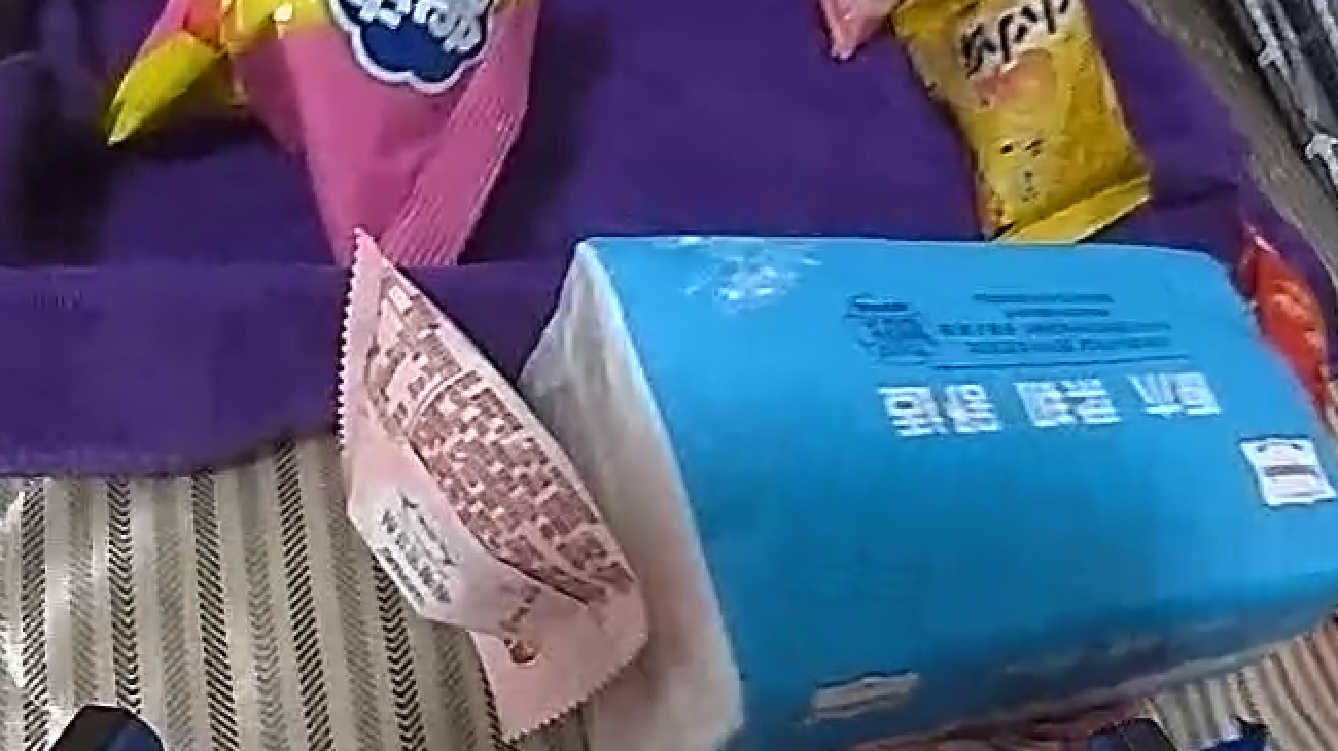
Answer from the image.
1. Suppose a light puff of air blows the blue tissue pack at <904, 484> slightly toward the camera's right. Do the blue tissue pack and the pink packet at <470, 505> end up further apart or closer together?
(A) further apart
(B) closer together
(A) further apart
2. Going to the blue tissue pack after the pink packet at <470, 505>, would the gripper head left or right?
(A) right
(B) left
(A) right
